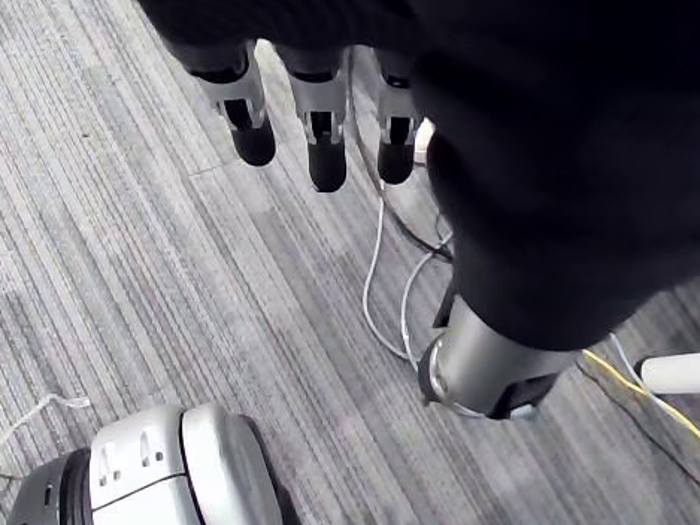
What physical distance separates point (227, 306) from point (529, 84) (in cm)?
56.6

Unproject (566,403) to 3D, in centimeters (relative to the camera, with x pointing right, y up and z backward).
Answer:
(31.6, -20.6, -65.1)

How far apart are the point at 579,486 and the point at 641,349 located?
253 mm

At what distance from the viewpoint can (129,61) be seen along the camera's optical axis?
653 mm

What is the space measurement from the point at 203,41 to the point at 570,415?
715mm

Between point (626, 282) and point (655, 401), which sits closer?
point (626, 282)

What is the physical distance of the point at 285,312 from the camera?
592mm

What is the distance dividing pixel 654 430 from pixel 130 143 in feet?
2.84

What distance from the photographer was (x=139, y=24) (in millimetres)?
672

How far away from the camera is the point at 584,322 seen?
6.1cm

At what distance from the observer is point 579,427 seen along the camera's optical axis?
644 millimetres

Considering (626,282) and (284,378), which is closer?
(626,282)

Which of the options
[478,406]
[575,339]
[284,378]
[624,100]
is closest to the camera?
[624,100]

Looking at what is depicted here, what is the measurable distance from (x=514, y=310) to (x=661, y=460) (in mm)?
798

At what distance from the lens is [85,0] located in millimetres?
662

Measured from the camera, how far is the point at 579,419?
0.65 m

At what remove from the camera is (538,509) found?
0.59 metres

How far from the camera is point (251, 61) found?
0.12m

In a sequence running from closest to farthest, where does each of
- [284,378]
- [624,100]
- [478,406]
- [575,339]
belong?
[624,100] < [575,339] < [478,406] < [284,378]

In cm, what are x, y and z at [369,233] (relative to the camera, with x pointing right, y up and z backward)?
(2.9, 4.2, -66.0)

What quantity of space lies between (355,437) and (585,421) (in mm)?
348

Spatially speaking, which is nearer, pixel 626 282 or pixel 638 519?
pixel 626 282

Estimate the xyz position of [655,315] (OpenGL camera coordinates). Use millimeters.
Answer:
(527, -92, -752)
